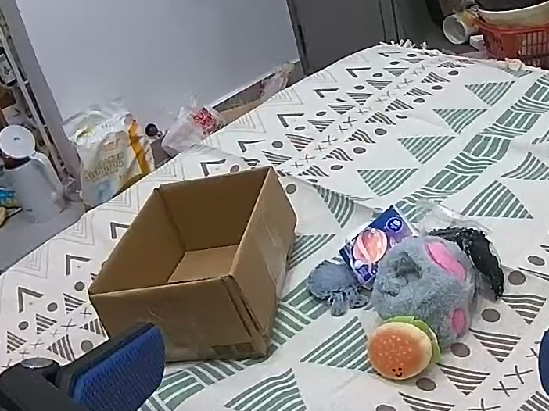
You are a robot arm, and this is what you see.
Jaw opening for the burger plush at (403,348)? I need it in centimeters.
Just about 6 cm.

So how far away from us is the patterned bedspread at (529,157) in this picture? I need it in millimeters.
707 mm.

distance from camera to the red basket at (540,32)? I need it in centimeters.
Roughly 92 cm.

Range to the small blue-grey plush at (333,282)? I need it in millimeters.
The depth is 580 mm.

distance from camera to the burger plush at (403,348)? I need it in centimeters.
It's about 46 cm away.

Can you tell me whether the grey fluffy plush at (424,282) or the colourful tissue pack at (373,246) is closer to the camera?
The grey fluffy plush is nearer the lens.

